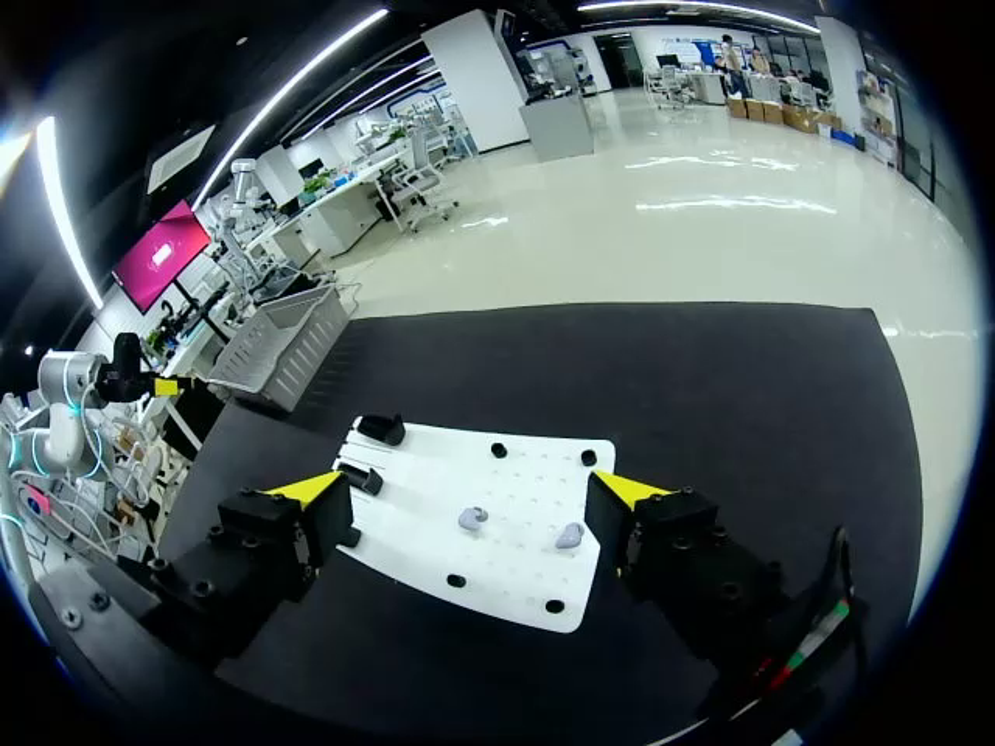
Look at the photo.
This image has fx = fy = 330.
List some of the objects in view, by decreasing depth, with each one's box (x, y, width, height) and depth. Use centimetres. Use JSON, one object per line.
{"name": "white desk", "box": [244, 152, 160, 112], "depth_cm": 366.4}
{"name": "gray cabinet", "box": [298, 185, 81, 71], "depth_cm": 340.2}
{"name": "office chair", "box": [392, 127, 67, 106], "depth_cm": 290.5}
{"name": "gray plastic basket", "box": [208, 286, 140, 126], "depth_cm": 64.8}
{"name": "white perforated board", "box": [334, 418, 282, 215], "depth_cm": 25.0}
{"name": "gray plastic piece", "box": [459, 507, 29, 25], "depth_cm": 24.9}
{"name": "gray plastic piece", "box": [555, 522, 30, 27], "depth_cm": 18.8}

